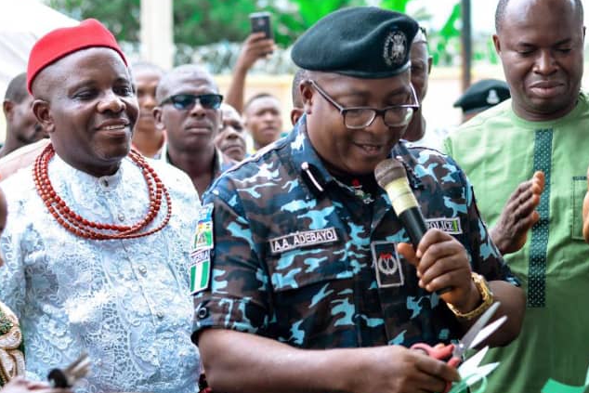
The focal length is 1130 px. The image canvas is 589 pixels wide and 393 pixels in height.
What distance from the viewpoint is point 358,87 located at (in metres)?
2.74

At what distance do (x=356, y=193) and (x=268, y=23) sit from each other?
4263 mm

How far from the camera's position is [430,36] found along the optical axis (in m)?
26.8

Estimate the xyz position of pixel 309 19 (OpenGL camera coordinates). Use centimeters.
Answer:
(36, 417, -2688)

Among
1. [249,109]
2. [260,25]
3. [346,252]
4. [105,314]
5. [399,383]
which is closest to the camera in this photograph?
[399,383]

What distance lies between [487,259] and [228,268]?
2.41 ft

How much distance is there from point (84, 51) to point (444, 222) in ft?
4.75

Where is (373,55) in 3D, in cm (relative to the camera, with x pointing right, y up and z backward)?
(19, 34, -273)

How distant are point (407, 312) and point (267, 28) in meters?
4.48

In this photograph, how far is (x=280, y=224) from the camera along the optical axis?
111 inches

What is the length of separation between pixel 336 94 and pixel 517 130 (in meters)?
1.21

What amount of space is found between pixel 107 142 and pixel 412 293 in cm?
128

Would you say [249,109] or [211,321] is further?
[249,109]

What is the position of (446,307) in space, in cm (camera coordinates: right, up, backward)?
(39, -28, -288)

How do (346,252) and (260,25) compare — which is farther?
(260,25)

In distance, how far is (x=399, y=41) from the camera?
278 centimetres

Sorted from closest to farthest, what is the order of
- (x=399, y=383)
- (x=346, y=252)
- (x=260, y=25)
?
1. (x=399, y=383)
2. (x=346, y=252)
3. (x=260, y=25)

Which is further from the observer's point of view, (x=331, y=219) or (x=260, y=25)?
(x=260, y=25)

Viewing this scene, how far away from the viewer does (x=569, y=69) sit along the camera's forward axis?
3.64 meters

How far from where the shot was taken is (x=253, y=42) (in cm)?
711

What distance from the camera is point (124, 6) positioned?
34.2 metres

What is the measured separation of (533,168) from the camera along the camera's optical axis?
3709mm

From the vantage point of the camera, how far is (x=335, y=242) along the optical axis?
280 cm
